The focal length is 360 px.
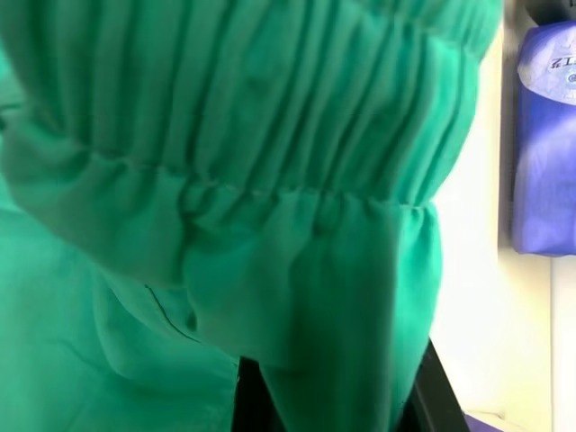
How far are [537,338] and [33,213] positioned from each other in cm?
58.4

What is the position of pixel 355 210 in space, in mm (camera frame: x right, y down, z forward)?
(13, -1, 64)

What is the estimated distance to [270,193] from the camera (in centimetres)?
6.4

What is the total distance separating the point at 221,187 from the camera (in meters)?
0.063

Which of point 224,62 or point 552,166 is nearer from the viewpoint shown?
point 224,62

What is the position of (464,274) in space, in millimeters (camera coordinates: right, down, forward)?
(181, 57, 351)

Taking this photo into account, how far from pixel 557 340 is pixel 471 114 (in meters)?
0.592

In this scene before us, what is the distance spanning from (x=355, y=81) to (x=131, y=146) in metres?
0.040

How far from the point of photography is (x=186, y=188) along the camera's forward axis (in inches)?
2.52

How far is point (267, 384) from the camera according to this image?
0.063 meters

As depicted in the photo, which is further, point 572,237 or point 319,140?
point 572,237

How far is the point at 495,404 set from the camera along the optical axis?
39.6cm

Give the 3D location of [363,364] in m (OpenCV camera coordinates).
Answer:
(0.013, 0.025, 0.059)

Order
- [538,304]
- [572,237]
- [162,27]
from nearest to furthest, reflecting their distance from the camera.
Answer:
1. [162,27]
2. [572,237]
3. [538,304]

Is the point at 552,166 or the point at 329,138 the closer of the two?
the point at 329,138

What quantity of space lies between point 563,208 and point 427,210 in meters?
0.365

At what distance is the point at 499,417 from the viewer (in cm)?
38.7

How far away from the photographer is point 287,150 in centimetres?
6.2

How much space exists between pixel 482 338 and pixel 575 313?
0.218 meters

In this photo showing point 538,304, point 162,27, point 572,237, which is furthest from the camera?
point 538,304

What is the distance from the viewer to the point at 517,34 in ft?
1.329

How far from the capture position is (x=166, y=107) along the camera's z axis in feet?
0.191

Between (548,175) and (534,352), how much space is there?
0.261m
